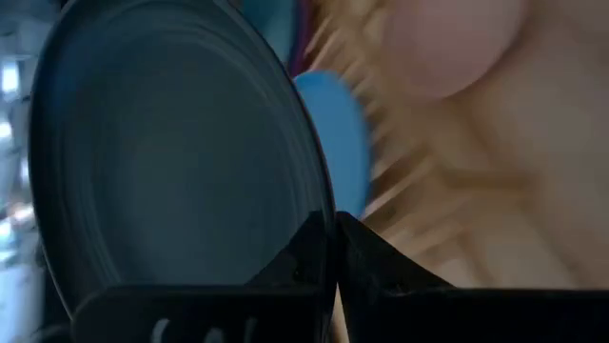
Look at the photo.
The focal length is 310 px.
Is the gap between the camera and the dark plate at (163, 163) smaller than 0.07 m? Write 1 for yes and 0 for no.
0
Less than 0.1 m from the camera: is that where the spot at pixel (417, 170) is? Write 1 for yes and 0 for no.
0
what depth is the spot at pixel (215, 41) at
0.126 m
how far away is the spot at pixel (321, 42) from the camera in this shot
0.369 m
